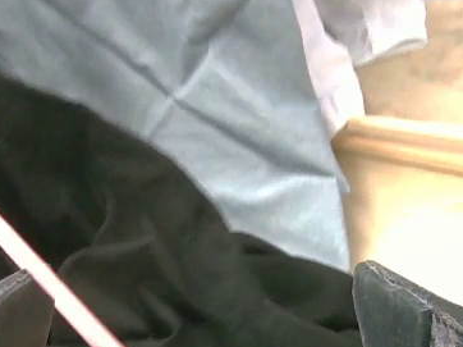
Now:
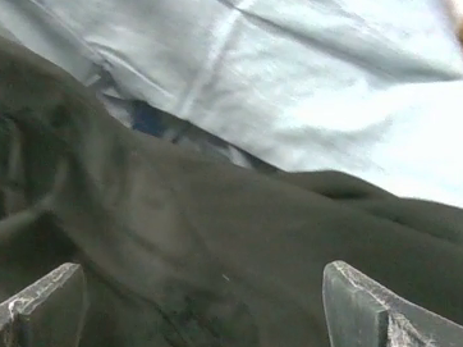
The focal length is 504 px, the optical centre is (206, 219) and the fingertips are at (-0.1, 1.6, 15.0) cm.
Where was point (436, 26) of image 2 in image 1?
[318, 136]
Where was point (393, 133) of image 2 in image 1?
[283, 210]
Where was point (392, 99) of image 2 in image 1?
[284, 184]
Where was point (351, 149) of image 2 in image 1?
[251, 218]
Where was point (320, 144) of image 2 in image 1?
[229, 211]
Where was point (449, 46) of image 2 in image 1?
[326, 152]
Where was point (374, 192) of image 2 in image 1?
[274, 251]
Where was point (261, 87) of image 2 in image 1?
[185, 161]
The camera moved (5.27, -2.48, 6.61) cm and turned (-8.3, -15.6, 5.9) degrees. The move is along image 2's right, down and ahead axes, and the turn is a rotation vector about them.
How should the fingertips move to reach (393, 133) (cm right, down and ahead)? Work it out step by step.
Match in image 1: (283, 210)
Lens distortion: small
With the camera's turn undone = (283, 210) rotated by (8.3, 15.6, -5.9) degrees = (430, 116)
Parallax in x = 430 - 393 = 37 px
Pixels from centre = 430 - 206 = 224 px
Depth = (focal length · move right - pixels from centre · move ahead) / parallax = (504 · 5.27 - 224 · 6.61) / 37 = (2656.08 - 1480.64) / 37 = 1175.44 / 37 = 31.8 cm
Right of the camera = (x - centre x) · depth / focal length = (393 - 206) · 31.8 / 504 = 11.8 cm
Down from the camera = (y - centre y) · depth / focal length = (133 - 219) · 31.8 / 504 = -5.4 cm
From the fingertips = (right, down, depth) - fingertips = (11.8, -5.4, 31.8) - (-0.1, 1.6, 15.0) = (11.9, -7.0, 16.8) cm
Between the fingers? no
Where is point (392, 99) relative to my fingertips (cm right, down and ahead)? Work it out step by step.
Match in image 1: (284, 184)
Lens distortion: small
With the camera's turn undone = (284, 184) rotated by (8.3, 15.6, -5.9) degrees = (430, 86)
Parallax in x = 430 - 392 = 38 px
Pixels from centre = 430 - 206 = 224 px
Depth = (focal length · move right - pixels from centre · move ahead) / parallax = (504 · 5.27 - 224 · 6.61) / 38 = (2656.08 - 1480.64) / 38 = 1175.44 / 38 = 30.9 cm
Right of the camera = (x - centre x) · depth / focal length = (392 - 206) · 30.9 / 504 = 11.4 cm
Down from the camera = (y - centre y) · depth / focal length = (99 - 219) · 30.9 / 504 = -7.4 cm
From the fingertips = (right, down, depth) - fingertips = (11.4, -7.4, 30.9) - (-0.1, 1.6, 15.0) = (11.5, -9.0, 15.9) cm
Between the fingers? no
